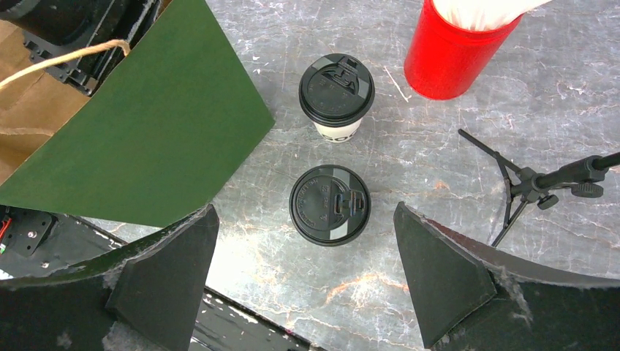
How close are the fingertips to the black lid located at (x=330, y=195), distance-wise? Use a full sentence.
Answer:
Right now, the black lid located at (x=330, y=195) is 19.1 cm from the gripper tips.
